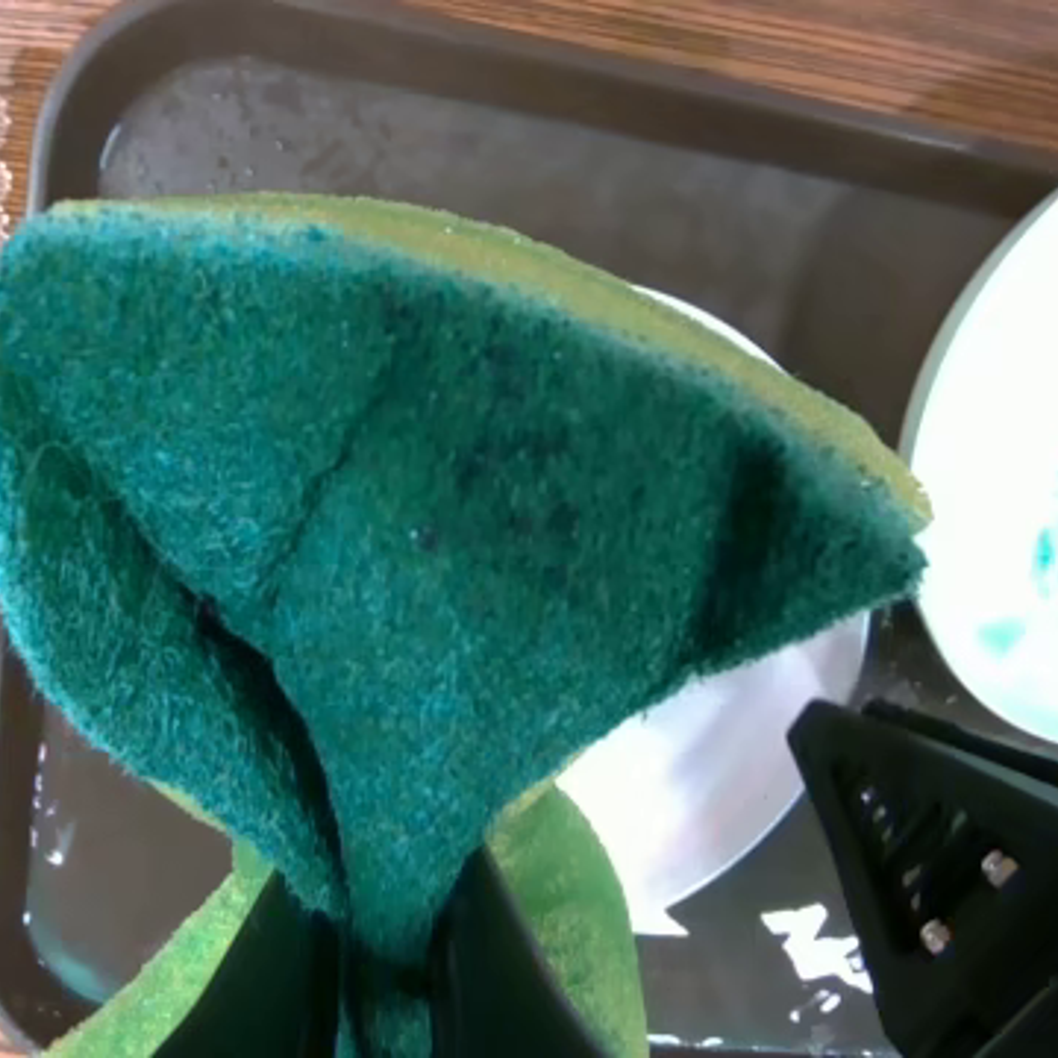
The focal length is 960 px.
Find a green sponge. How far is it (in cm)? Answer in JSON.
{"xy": [424, 559], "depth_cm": 7.1}
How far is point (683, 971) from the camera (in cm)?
30.5
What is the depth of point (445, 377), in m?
0.07
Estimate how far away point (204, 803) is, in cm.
7.6
